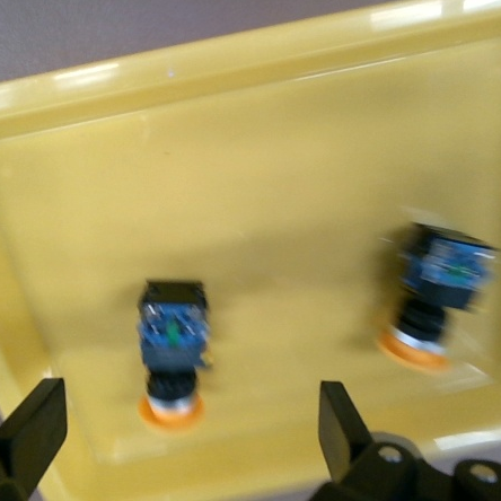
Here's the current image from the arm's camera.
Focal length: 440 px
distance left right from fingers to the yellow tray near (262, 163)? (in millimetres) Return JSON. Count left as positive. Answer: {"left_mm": -31}
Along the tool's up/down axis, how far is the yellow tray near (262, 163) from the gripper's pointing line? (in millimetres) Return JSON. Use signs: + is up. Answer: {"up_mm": 88}
